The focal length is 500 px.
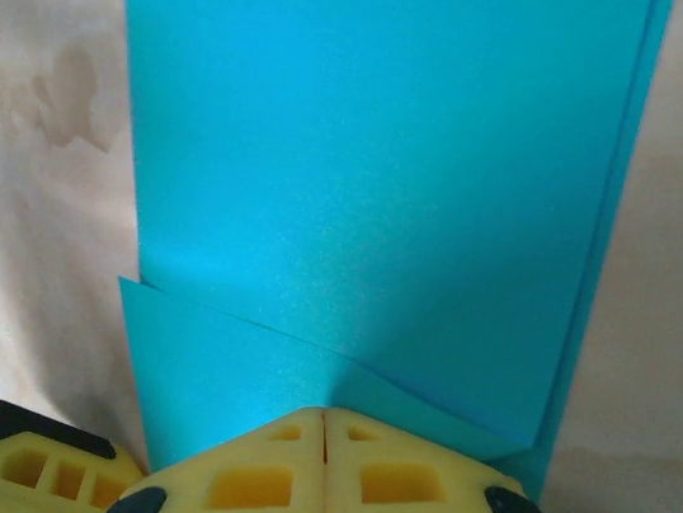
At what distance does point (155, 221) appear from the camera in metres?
0.119

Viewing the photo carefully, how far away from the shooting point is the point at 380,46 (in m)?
0.072

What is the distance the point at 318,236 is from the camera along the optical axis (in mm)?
86

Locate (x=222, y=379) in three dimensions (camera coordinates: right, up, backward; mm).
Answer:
(-27, -28, -113)

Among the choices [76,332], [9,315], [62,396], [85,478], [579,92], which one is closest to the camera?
[579,92]

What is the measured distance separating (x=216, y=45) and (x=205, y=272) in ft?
0.155

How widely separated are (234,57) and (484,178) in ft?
0.173

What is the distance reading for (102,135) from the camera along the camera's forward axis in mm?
127

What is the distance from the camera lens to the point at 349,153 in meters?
0.079

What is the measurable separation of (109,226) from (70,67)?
44 millimetres

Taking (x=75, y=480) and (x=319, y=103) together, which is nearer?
(x=319, y=103)

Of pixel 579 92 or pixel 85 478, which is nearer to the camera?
pixel 579 92

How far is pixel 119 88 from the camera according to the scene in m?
0.117

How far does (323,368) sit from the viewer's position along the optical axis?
0.300 feet

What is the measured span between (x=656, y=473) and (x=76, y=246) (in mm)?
151

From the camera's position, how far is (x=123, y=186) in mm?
125

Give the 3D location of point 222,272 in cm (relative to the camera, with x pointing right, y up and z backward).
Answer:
(-2.5, -0.3, -10.5)

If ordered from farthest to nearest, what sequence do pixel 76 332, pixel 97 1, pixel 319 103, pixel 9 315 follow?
pixel 9 315, pixel 76 332, pixel 97 1, pixel 319 103

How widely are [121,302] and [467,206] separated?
108mm

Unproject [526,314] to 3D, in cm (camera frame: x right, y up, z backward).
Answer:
(2.4, -0.8, -6.7)

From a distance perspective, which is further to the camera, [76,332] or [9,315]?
[9,315]

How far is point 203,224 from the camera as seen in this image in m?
0.106

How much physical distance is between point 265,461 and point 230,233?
4.7 centimetres
